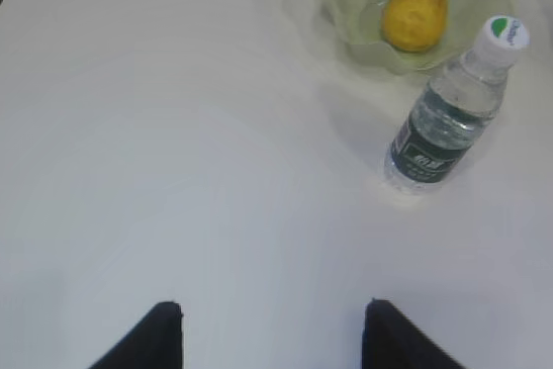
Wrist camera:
Operator: For alignment with the cap, would you move the gripper left or right?
Robot: Right for the cap.
Operator: For alignment with the bottle, would you move the gripper left or right?
Robot: Right for the bottle.
Operator: Along the approach axis, how far is the bottle ahead of the jaws? In millimetres, please.
Robot: 267 mm ahead.
Operator: For the tool to point directly at the bottle, does it move up or down in the camera picture?
Robot: I'd say up.
